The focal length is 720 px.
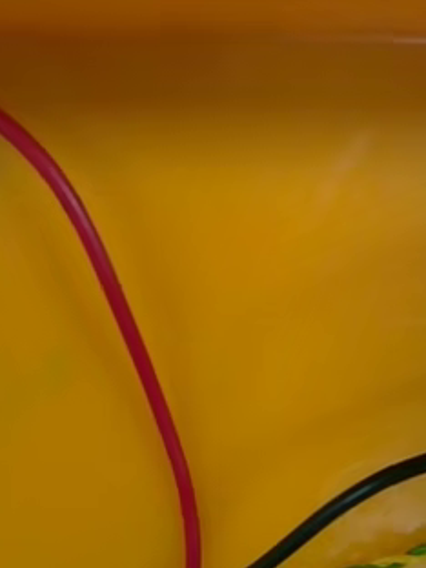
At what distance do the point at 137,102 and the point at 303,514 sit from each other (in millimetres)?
53

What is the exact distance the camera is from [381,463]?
0.294 ft

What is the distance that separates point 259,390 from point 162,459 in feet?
0.048

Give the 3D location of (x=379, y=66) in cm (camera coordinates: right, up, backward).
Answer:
(1.7, 2.2, -8.1)

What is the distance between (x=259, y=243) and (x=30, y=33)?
3.3 centimetres

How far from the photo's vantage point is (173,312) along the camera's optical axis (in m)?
0.084

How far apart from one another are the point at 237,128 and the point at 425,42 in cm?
2.1

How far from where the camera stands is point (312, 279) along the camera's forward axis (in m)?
0.085

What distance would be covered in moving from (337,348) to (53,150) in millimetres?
39

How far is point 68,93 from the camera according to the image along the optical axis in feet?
0.257

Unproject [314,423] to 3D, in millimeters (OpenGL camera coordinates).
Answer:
(12, -17, -88)

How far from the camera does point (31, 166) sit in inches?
3.11

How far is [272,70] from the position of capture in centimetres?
8.0

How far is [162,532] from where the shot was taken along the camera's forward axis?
0.290ft

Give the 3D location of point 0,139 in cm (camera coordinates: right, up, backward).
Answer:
(-2.3, 1.5, -7.8)

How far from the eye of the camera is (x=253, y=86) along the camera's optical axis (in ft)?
0.264

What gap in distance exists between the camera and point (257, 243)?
0.273 ft
